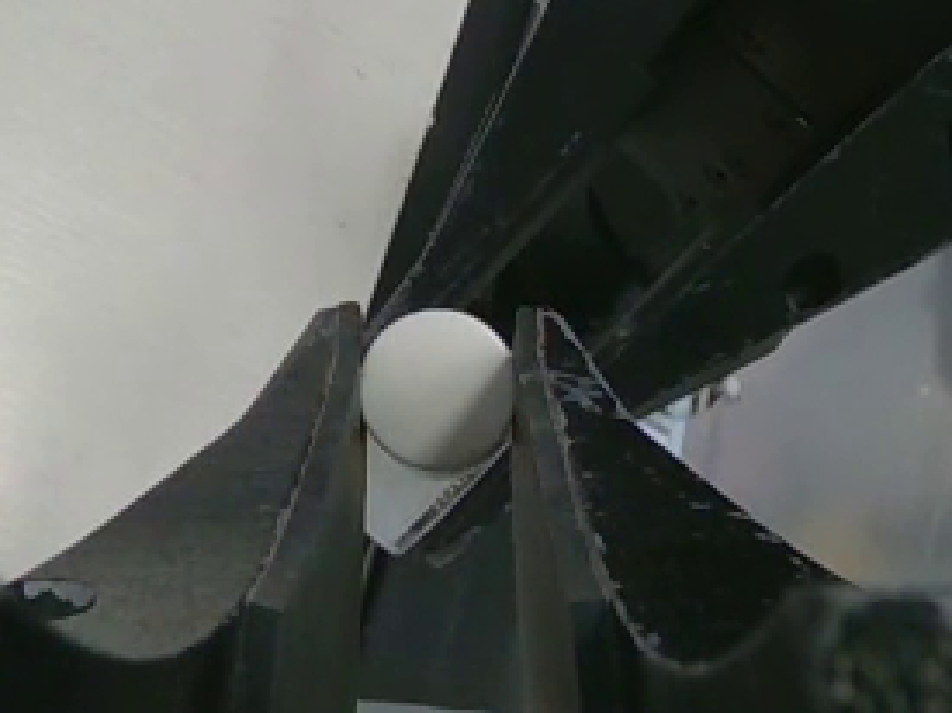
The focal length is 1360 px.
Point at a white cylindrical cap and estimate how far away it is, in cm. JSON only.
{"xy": [437, 368], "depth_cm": 13.1}
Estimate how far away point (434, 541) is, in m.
0.22
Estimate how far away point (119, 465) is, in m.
0.50
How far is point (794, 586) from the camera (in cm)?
7.7
